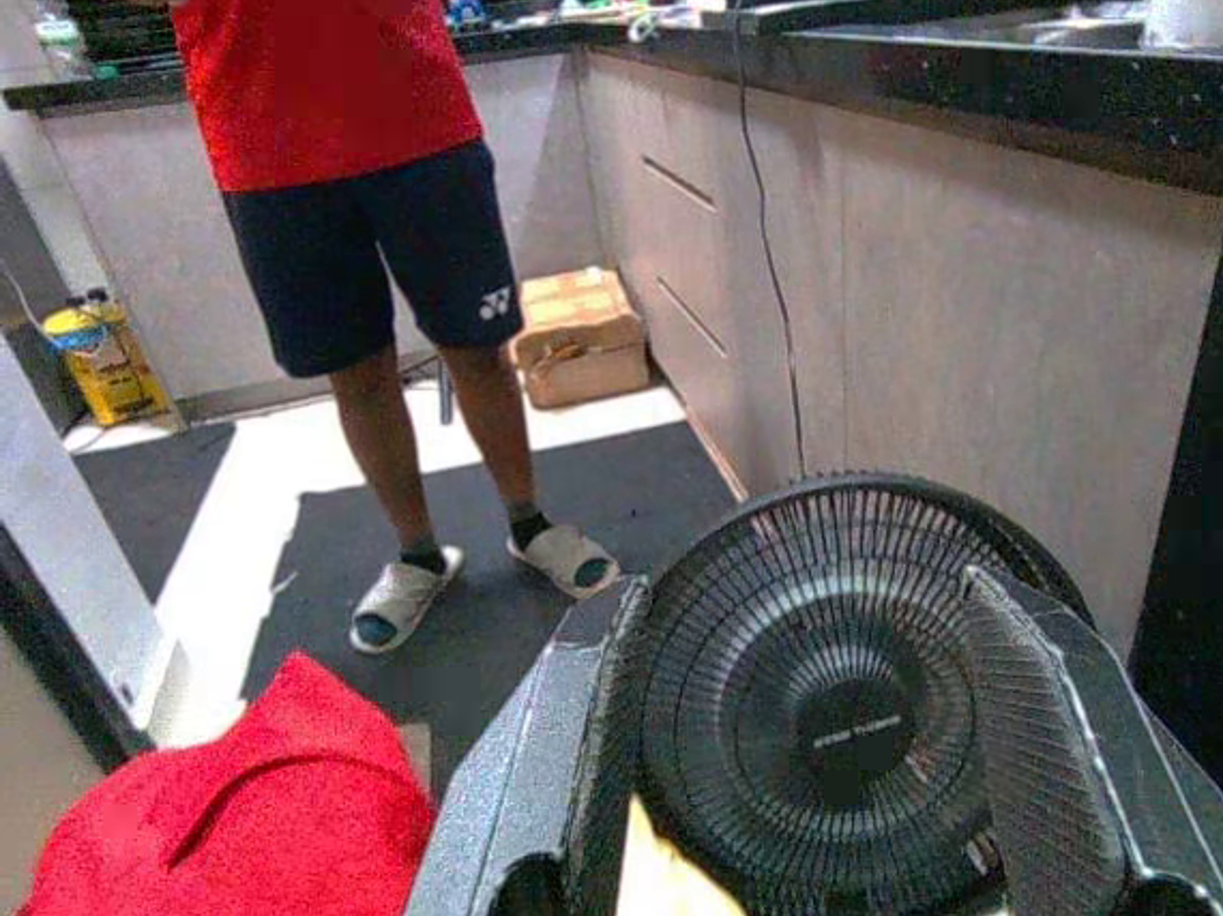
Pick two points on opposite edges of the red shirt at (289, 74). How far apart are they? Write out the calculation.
Physical size ~ 30.7 cm
Opposite edges: (191, 96), (452, 40)
Size in pixels = sqrt((452 - 191)**2 + (96 - 40)**2) = 267 px
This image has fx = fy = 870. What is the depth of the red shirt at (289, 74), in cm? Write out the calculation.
Distance from the camera = focal length * physical size / size in pixels = 870 * 30.7 / 267 = 100.0 cm
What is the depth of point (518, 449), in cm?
135.3
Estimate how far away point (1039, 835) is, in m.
0.080
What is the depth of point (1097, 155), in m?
0.517
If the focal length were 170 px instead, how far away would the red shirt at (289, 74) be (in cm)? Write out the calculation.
Distance from the camera = focal length * physical size / size in pixels = 170 * 30.7 / 267 = 19.5 cm
